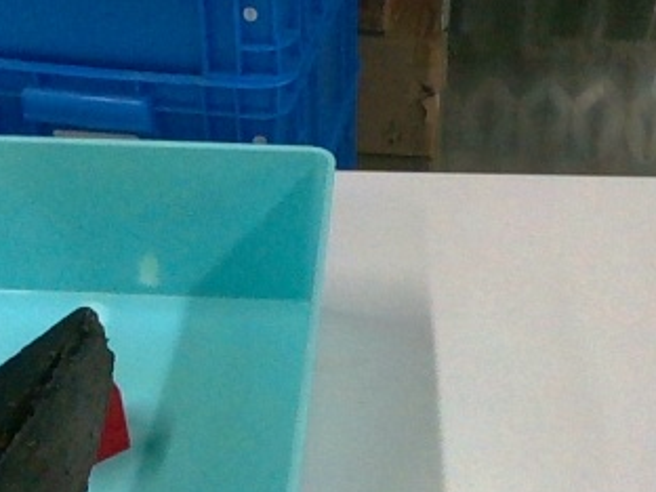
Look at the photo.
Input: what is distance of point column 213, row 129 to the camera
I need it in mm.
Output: 665 millimetres or so.
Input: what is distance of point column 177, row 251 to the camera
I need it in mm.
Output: 482 millimetres or so.
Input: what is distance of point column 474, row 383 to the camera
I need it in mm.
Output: 455 millimetres or so.
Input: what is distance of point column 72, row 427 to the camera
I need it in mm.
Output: 91 millimetres or so.
